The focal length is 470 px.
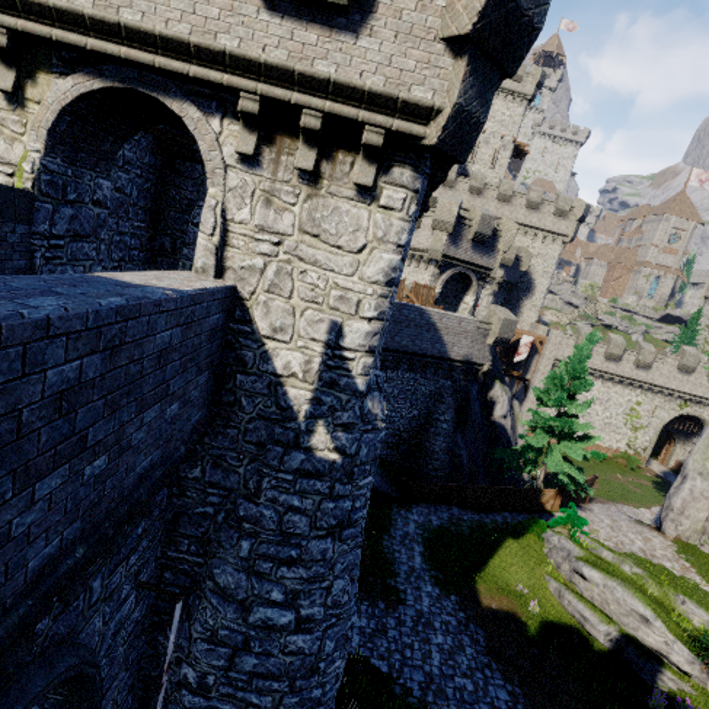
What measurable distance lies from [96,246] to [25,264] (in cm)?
210

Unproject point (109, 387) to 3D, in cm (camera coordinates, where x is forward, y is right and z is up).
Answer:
(449, -240, -34)

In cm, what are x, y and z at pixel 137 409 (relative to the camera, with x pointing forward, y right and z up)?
(525, -249, -65)

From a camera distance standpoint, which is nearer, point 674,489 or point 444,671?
point 444,671

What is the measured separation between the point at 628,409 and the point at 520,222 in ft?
71.4

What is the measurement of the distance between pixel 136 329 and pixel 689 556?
27435 millimetres

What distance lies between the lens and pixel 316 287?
8270 millimetres

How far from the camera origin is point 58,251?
29.0ft

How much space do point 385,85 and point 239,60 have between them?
2.21m

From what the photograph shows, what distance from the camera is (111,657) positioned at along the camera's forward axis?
7.75 metres

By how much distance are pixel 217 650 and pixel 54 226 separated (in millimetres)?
8657

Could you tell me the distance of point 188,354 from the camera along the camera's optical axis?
656 centimetres

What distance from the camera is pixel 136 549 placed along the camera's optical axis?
7724mm

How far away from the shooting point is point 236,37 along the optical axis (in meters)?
7.16

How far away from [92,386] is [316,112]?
18.0 ft

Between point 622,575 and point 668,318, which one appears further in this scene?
point 668,318

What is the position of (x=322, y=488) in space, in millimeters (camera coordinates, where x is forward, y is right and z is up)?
(8738, -626, -2573)

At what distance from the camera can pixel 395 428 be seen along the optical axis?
28126 mm

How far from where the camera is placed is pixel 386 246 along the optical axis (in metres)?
8.12

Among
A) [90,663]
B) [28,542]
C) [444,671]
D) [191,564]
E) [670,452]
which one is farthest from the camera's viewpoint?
[670,452]

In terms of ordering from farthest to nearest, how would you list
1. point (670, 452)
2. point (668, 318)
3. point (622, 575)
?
point (668, 318) > point (670, 452) > point (622, 575)

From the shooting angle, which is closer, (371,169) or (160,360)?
(160,360)

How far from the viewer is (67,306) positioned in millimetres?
3613
